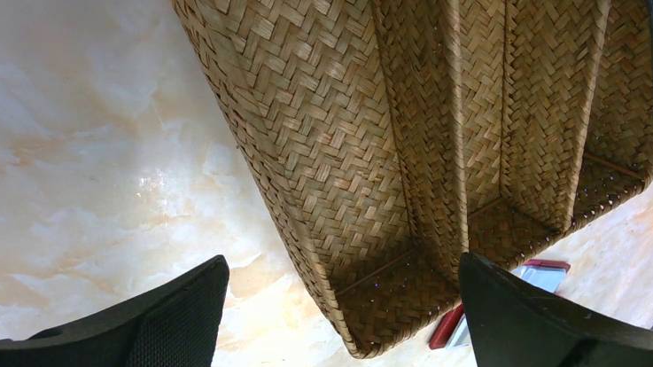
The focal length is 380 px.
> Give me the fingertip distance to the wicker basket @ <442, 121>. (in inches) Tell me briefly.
3 inches, roughly.
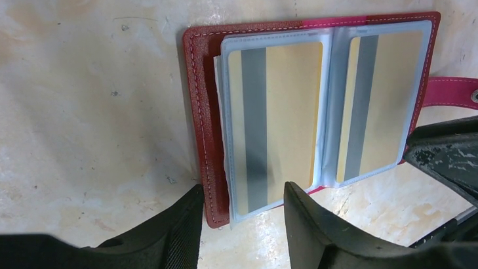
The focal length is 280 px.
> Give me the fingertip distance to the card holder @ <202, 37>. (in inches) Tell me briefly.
3 inches, roughly.
